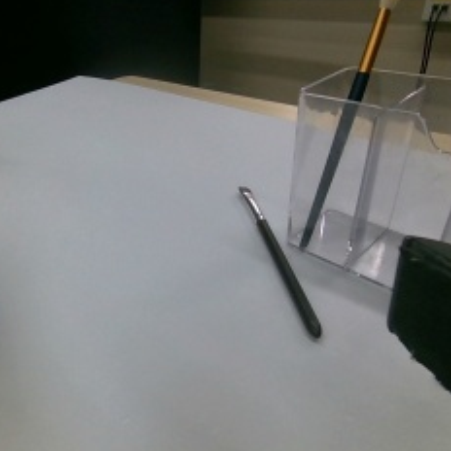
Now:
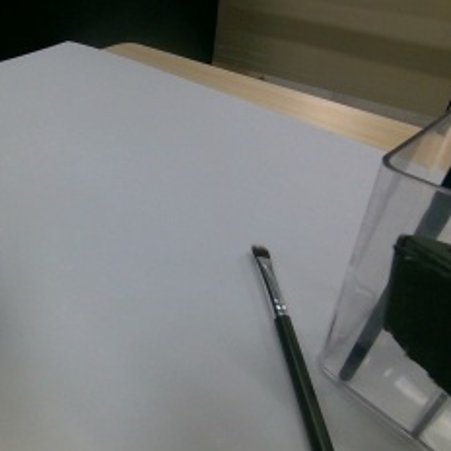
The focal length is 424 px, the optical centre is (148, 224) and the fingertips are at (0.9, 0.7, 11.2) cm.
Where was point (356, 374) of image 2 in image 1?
[309, 243]
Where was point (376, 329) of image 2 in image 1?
[314, 218]
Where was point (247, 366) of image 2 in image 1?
[240, 248]
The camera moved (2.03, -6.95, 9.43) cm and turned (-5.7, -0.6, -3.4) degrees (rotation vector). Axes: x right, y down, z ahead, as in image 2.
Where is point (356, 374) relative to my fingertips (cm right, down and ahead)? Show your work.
Match in image 1: (309, 243)
Lens distortion: small
With the camera's turn undone = (309, 243) rotated by (5.7, 0.6, 3.4) degrees = (314, 210)
Shift in y = 210 - 374 = -164 px
Pixels from centre = 210 - 224 = -14 px
Depth = (focal length * move down - pixels from centre * move ahead) / shift = (424 * (-6.95) - (-14) * 9.43) / (-164) = (-2946.8 - (-132.02)) / (-164) = -2814.78 / (-164) = 17.2 cm
Right of the camera = (x - centre x) * depth / focal length = (356 - 148) * 17.2 / 424 = 8.4 cm
Down from the camera = (y - centre y) * depth / focal length = (374 - 224) * 17.2 / 424 = 6.1 cm
From the fingertips = (right, down, depth) - fingertips = (8.4, 6.1, 17.2) - (0.9, 0.7, 11.2) = (7.5, 5.4, 6.0) cm
Would the fingertips close on that exact spot? no
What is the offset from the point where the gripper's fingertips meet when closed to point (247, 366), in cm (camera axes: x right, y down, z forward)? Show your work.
Match in image 1: (240, 248)
Lens distortion: small
With the camera's turn undone = (240, 248) rotated by (5.7, 0.6, 3.4) degrees = (244, 211)
Shift in y = 211 - 366 = -155 px
Pixels from centre = 211 - 224 = -13 px
Depth = (focal length * move down - pixels from centre * move ahead) / shift = (424 * (-6.95) - (-13) * 9.43) / (-155) = (-2946.8 - (-122.59)) / (-155) = -2824.21 / (-155) = 18.2 cm
Right of the camera = (x - centre x) * depth / focal length = (247 - 148) * 18.2 / 424 = 4.2 cm
Down from the camera = (y - centre y) * depth / focal length = (366 - 224) * 18.2 / 424 = 6.1 cm
From the fingertips = (right, down, depth) - fingertips = (4.2, 6.1, 18.2) - (0.9, 0.7, 11.2) = (3.3, 5.4, 7.0) cm
Would the fingertips close on that exact spot? no
